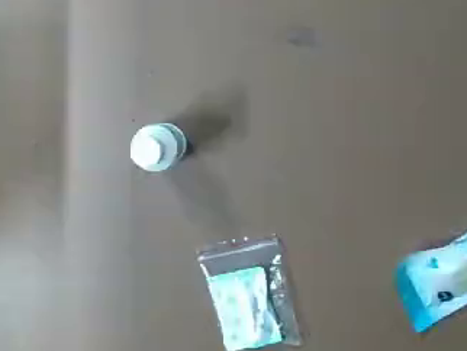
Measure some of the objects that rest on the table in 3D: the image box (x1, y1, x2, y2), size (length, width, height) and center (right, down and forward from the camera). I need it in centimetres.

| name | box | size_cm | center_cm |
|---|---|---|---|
| white bottle | [131, 123, 189, 173] | [4.4, 4.1, 9.0] | [-7.2, -3.1, 56.7] |

